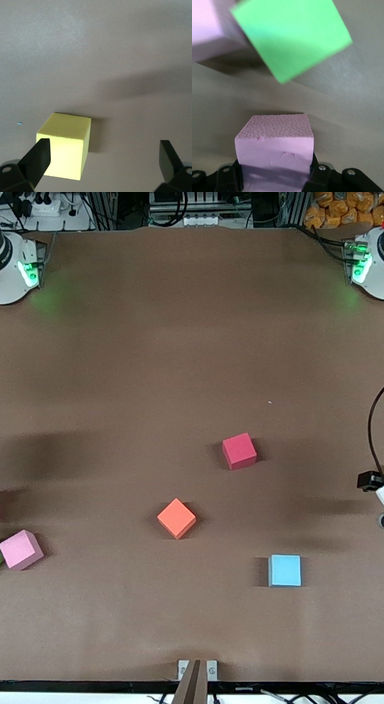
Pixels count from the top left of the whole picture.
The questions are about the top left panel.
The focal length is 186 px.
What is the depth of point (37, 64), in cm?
26.5
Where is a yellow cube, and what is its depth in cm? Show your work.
Position in the image: (63, 145)
Edge pixels: (57, 176), (66, 114)
Size in the image = √((66 - 57)² + (176 - 114)²) = 63 px
True size ≈ 8.3 cm
Distance = focal length × true size / size in the image = 186 × 8.3 / 63 = 24.5 cm
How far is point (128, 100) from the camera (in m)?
0.277
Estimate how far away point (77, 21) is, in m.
0.247
